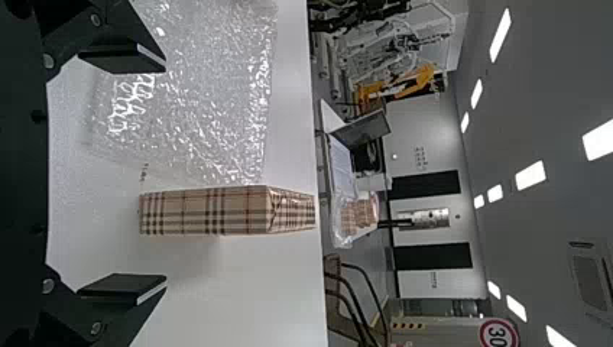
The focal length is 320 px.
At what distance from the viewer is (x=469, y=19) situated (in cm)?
545.5

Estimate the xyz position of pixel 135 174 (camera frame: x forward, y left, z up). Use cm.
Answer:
(22.7, 12.7, -0.1)

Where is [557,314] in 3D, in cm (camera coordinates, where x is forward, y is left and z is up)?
(378.4, -299.6, -173.1)

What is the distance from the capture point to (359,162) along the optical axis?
1695 mm

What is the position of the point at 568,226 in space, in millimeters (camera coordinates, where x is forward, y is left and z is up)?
(3387, -2811, -589)

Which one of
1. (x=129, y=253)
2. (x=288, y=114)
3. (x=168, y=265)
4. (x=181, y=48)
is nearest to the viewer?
(x=129, y=253)

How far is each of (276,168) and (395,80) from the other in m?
4.956

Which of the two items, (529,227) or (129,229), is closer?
(129,229)

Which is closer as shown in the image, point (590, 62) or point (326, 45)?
point (590, 62)

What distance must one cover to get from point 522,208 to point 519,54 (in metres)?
2.092

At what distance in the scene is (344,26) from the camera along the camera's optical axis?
3.219 metres

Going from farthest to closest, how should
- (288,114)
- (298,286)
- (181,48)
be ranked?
1. (288,114)
2. (298,286)
3. (181,48)

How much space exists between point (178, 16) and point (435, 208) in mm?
6677

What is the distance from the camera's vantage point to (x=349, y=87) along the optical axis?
5.163m

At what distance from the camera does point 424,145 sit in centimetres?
639.0

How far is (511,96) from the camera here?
433.3 centimetres

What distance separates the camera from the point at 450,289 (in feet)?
20.426

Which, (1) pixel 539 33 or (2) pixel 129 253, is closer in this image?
(2) pixel 129 253

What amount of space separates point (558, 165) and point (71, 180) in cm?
435.6

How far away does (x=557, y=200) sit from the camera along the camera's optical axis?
3540 millimetres

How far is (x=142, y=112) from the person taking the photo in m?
0.239

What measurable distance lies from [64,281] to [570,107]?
4108 mm

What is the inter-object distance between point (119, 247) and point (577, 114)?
157.34 inches
